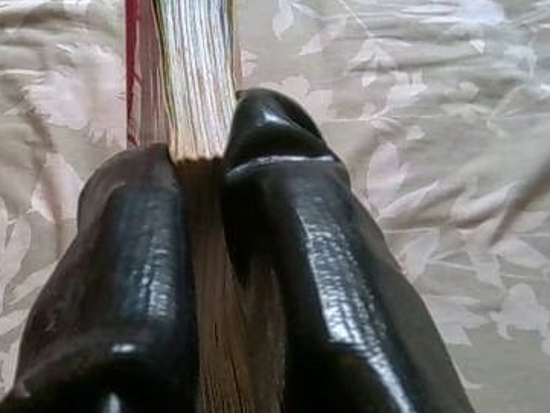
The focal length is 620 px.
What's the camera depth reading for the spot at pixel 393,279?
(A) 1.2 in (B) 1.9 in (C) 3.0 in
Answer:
C
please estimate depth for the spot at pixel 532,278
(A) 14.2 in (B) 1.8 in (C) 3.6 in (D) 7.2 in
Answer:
A
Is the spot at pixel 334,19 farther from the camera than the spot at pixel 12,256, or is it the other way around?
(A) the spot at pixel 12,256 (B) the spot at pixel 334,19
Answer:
B
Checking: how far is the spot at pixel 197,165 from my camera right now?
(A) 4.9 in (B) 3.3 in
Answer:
B
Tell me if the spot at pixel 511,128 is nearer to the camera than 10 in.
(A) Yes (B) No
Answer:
B
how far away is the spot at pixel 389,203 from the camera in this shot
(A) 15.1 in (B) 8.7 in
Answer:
A
